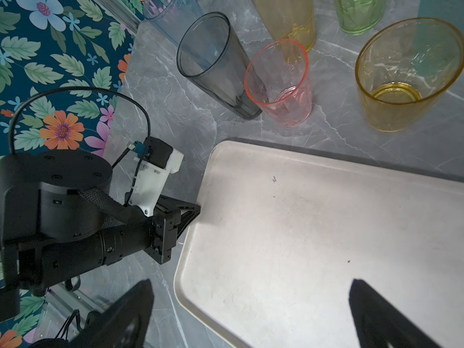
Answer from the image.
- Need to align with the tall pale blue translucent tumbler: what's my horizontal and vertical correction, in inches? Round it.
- 5 inches to the left and 6 inches up in the gripper frame.
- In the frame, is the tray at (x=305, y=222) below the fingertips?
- No.
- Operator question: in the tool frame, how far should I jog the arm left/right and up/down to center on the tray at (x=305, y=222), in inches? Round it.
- The in-plane displacement from the gripper axis to the tray at (x=305, y=222) amounts to 3 inches to the right and 4 inches down.
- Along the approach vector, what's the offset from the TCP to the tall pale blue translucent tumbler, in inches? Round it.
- I'd say 13 inches.
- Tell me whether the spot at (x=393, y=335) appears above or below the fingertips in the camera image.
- In the camera image, the spot at (x=393, y=335) is below the fingertips.
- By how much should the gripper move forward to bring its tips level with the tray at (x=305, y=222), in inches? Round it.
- The tray is 6 inches ahead.
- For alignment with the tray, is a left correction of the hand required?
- no
